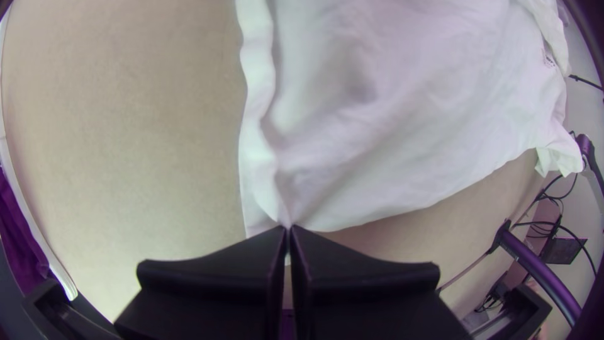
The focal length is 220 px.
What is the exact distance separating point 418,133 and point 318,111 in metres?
0.073

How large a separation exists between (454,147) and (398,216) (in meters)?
0.072

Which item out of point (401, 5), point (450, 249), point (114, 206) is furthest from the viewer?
point (450, 249)

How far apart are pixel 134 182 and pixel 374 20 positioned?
0.592 ft

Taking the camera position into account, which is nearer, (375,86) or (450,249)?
(375,86)

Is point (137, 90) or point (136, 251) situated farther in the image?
point (136, 251)

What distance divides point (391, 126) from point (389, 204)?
56 millimetres

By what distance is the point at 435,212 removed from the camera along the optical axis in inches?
6.15

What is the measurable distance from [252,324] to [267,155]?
0.090 meters

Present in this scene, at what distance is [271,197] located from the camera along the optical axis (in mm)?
121

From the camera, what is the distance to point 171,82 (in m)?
0.099

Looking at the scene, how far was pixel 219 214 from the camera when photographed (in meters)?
0.131

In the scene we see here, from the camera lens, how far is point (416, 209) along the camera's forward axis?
0.149 m

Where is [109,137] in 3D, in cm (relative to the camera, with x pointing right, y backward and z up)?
(-11.3, -10.3, 2.3)

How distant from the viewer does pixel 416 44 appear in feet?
0.346

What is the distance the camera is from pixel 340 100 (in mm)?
113

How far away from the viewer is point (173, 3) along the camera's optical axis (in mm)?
81

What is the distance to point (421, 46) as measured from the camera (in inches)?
4.17

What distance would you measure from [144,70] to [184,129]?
1.74 inches

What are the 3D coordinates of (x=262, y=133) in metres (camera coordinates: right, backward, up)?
(-0.013, -0.113, 0.021)

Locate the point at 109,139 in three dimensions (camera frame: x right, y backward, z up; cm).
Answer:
(-11.4, -10.3, 2.2)

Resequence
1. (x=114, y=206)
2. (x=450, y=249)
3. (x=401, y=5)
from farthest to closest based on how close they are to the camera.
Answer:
1. (x=450, y=249)
2. (x=114, y=206)
3. (x=401, y=5)

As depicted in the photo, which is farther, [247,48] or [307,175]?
[307,175]
